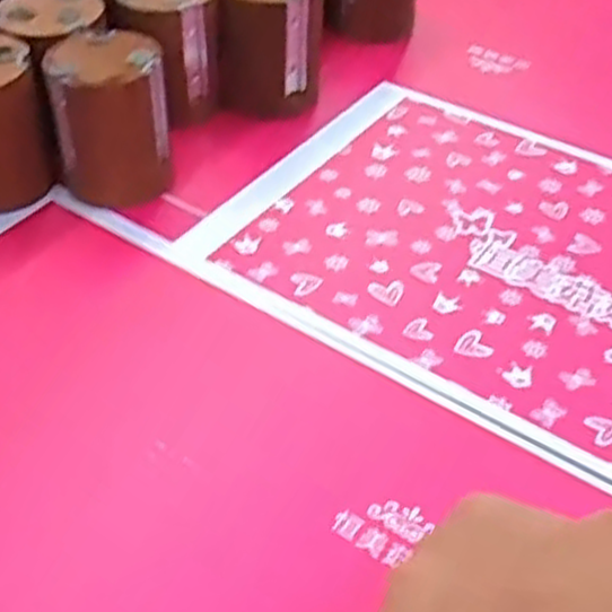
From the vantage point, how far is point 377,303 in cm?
55.4

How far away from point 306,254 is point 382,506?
19.9 centimetres

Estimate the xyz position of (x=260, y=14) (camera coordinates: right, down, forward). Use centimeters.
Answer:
(-3.4, -21.9, 65.5)

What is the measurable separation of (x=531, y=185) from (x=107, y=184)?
1.003 ft

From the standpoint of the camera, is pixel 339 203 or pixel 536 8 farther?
pixel 536 8

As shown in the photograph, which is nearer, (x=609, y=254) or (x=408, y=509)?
(x=408, y=509)

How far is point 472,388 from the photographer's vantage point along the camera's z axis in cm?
50.2

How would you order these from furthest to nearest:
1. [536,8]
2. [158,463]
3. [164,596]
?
1. [536,8]
2. [158,463]
3. [164,596]

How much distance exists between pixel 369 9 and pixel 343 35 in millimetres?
40

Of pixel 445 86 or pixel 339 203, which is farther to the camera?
pixel 445 86

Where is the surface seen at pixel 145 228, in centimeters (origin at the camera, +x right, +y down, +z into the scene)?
(-11.1, -5.3, 60.0)

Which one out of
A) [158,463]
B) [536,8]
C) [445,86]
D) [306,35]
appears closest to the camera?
[158,463]

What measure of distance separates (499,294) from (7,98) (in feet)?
1.114

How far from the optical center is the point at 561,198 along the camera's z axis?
63.7 centimetres

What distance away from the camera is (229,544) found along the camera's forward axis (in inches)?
16.87

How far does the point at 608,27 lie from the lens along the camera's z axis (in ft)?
2.980

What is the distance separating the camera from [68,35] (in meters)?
0.601

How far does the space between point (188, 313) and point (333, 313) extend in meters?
0.091

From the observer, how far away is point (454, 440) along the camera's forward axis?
48.1 centimetres

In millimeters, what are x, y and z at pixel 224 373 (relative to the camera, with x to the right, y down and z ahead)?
(-48, 39, 511)

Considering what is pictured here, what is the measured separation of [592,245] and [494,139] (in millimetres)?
133

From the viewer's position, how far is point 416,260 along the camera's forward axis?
0.583m

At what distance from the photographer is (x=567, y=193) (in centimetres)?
64.1
